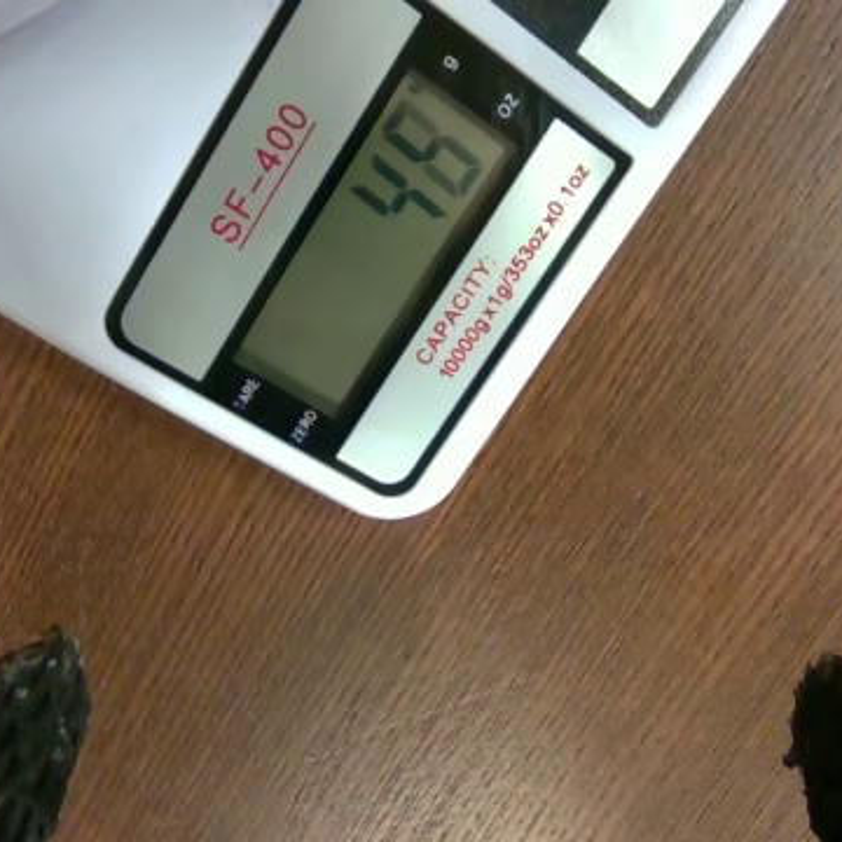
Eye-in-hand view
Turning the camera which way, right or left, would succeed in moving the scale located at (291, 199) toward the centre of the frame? Left
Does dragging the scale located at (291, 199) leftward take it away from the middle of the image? Yes
